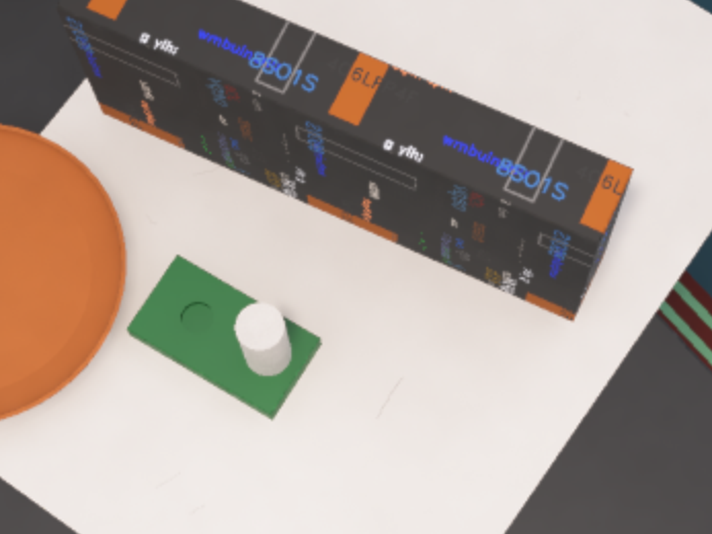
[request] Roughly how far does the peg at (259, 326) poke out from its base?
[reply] Around 1.7 in
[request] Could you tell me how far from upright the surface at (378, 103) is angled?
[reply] Around 90 deg
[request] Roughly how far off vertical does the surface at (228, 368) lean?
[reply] Around 90 deg
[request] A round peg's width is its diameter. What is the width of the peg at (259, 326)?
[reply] Around 0.8 in
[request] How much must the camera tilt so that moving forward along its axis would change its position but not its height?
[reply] Around 71 deg
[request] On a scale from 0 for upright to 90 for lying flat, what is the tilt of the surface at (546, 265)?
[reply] Around 0 deg
